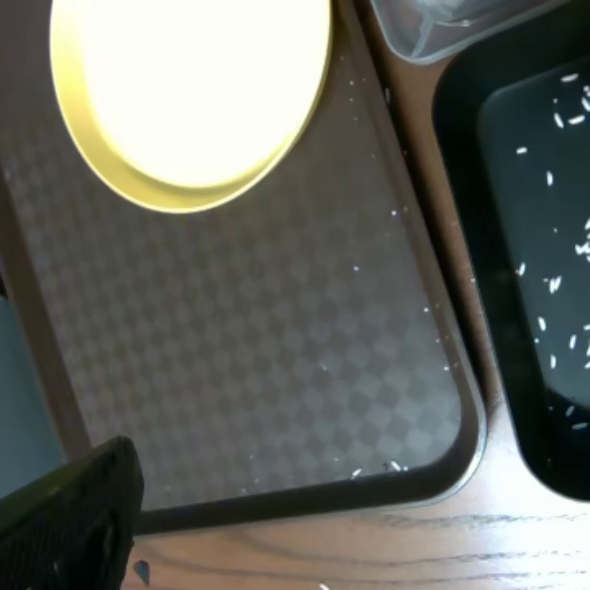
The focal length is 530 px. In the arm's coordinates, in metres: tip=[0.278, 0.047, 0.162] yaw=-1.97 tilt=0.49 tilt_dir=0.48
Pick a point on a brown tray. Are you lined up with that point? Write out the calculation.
Brown tray: at (240, 326)
Where the gripper would land: (501, 335)
Gap right in the image: about -0.153 m
Gap up in the image: about -0.011 m
Image right, in the arm's axes = (cos(yaw), sin(yaw)) = (cos(-1.97), sin(-1.97)) = (-0.389, -0.921)
Image up, in the arm's axes = (-sin(yaw), cos(yaw)) = (0.921, -0.389)
Move = gap right * image right + gap up * image up = -0.153 * (-0.389, -0.921) + (-0.011) * (0.921, -0.389) = (0.049, 0.145) m
New position = tip + move = (0.278, 0.047) + (0.049, 0.145) = (0.327, 0.192) m
Length of the move = sqrt(0.049^2 + 0.145^2) = 0.153 m
Lined up (within 0.02 m)? 0.153 >= 0.02, so no
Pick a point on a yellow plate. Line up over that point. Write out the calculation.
Yellow plate: at (189, 76)
Where the gripper would land: (501, 335)
Gap right in the image: about -0.180 m
Gap up in the image: about 0.131 m
Image right, in the arm's axes = (cos(yaw), sin(yaw)) = (cos(-1.97), sin(-1.97)) = (-0.389, -0.921)
Image up, in the arm's axes = (-sin(yaw), cos(yaw)) = (0.921, -0.389)
Move = gap right * image right + gap up * image up = -0.180 * (-0.389, -0.921) + 0.131 * (0.921, -0.389) = (0.191, 0.115) m
New position = tip + move = (0.278, 0.047) + (0.191, 0.115) = (0.469, 0.162) m
Length of the move = sqrt(0.191^2 + 0.115^2) = 0.223 m
Lined up before moving (within 0.02 m)? 0.223 >= 0.02, so no
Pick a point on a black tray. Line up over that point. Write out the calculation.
Black tray: at (525, 218)
Where the gripper would land: (501, 335)
Gap right in the image: about 0.006 m
Gap up in the image: about 0.051 m
Image right, in the arm's axes = (cos(yaw), sin(yaw)) = (cos(-1.97), sin(-1.97)) = (-0.389, -0.921)
Image up, in the arm's axes = (-sin(yaw), cos(yaw)) = (0.921, -0.389)
Move = gap right * image right + gap up * image up = 0.006 * (-0.389, -0.921) + 0.051 * (0.921, -0.389) = (0.045, -0.025) m
New position = tip + move = (0.278, 0.047) + (0.045, -0.025) = (0.323, 0.022) m
Length of the move = sqrt(0.045^2 + (-0.025)^2) = 0.051 m
Lined up before moving (within 0.02 m)? 0.051 >= 0.02, so no
